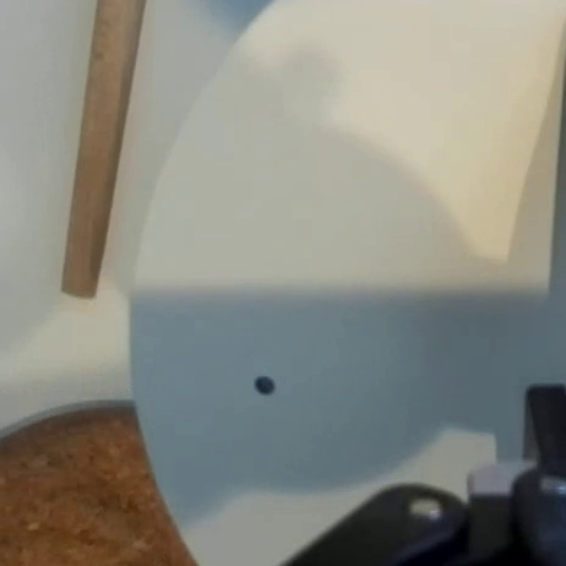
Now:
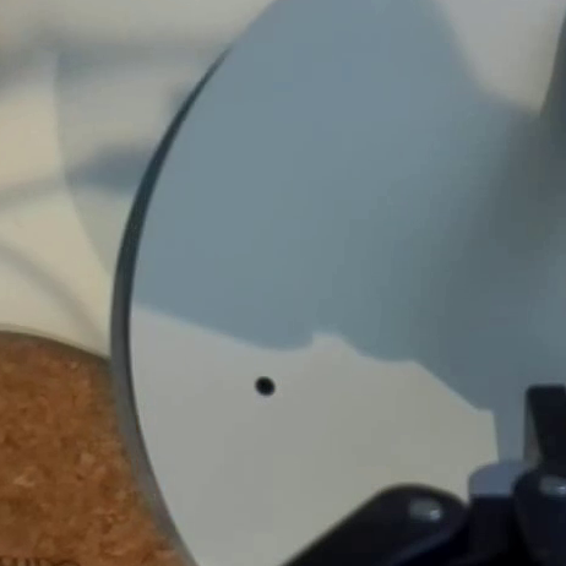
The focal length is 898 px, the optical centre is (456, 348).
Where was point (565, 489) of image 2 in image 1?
on the gripper
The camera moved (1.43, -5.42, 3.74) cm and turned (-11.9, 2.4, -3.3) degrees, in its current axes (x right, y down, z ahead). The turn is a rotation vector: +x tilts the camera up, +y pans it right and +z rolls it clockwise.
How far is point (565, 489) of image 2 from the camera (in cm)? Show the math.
Same point in image 1: it moves with the camera, so can't triangulate
Estimated depth ~ 12.6 cm
